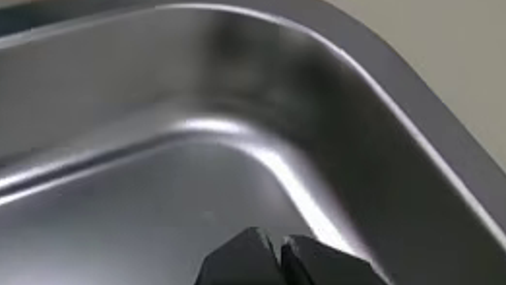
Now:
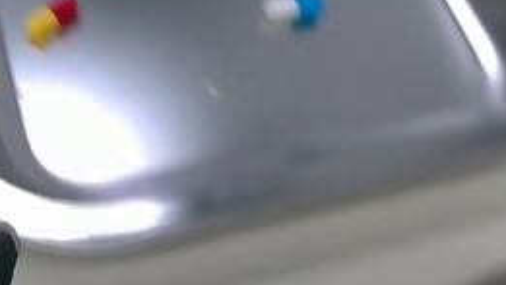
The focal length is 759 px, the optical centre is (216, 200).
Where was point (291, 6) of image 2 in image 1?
out of view
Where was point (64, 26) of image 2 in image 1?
out of view
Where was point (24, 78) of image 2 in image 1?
out of view
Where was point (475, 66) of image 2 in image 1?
out of view
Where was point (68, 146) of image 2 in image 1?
out of view
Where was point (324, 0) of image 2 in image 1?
out of view
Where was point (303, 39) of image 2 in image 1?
out of view
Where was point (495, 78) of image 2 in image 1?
out of view
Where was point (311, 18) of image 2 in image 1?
out of view
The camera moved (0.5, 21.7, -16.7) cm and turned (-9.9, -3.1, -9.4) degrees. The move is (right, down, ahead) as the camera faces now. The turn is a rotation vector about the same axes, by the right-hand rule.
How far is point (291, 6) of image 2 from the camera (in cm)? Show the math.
Same point in image 1: out of view, so can't triangulate
Depth by eye: about 25.1 cm
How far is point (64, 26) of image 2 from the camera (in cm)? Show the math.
Same point in image 1: out of view, so can't triangulate
Depth by eye: about 23.3 cm
